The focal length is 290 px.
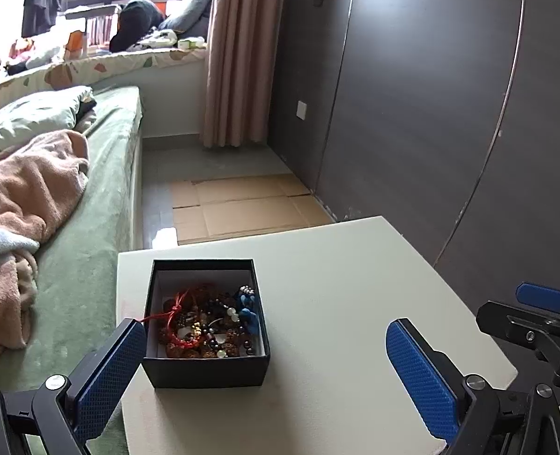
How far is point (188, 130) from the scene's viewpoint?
1.694 metres

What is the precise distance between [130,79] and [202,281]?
1.582 meters

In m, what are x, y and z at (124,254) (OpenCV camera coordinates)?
(-0.208, 0.035, 0.346)

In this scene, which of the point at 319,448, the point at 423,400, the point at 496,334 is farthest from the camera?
the point at 319,448

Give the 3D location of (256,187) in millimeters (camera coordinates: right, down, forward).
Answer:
(-119, -201, 1435)

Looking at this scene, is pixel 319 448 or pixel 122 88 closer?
pixel 319 448

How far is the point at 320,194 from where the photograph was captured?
4.506ft

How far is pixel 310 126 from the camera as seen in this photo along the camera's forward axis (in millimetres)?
1371

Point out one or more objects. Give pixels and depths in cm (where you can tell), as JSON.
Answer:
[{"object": "dark wardrobe wall", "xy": [449, 99], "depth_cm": 64.3}, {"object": "bed", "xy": [75, 248], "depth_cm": 33.5}, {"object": "open black box", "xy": [211, 367], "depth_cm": 20.3}, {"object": "red cord bracelet", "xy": [180, 314]}, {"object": "white table", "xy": [332, 332], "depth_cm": 30.1}]

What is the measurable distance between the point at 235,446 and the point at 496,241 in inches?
28.29

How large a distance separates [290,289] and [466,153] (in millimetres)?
627

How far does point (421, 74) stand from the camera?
0.709m

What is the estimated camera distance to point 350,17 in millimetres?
922

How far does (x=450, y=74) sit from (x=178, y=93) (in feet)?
4.757

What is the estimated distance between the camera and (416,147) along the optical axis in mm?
796

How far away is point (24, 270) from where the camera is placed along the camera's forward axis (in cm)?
24.0

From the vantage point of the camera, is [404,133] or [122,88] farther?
[122,88]

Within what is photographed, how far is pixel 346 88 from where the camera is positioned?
1057mm
